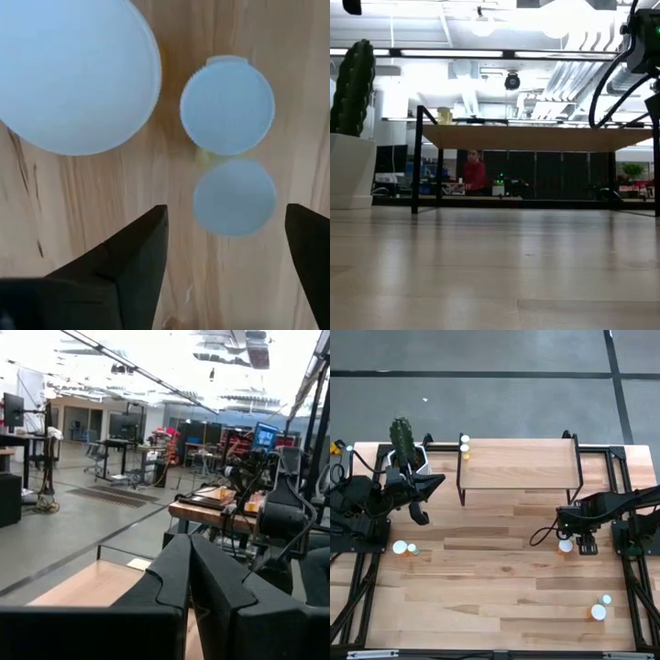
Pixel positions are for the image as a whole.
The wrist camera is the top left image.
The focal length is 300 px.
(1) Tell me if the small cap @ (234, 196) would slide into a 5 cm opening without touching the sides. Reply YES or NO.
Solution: YES.
